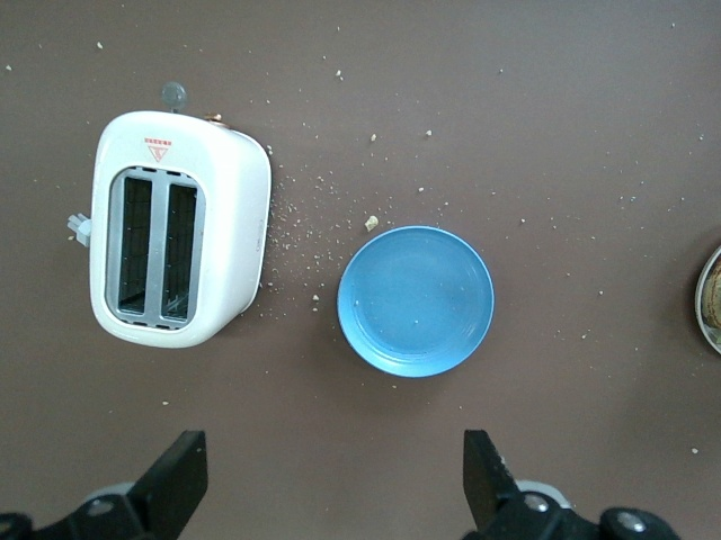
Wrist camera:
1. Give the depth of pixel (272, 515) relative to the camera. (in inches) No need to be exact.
25 in
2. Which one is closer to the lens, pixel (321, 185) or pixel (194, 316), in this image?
Pixel (194, 316)
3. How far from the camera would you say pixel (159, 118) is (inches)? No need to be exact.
15 in
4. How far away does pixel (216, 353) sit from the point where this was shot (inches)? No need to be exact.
23 in
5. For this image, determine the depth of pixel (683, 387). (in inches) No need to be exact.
24 in
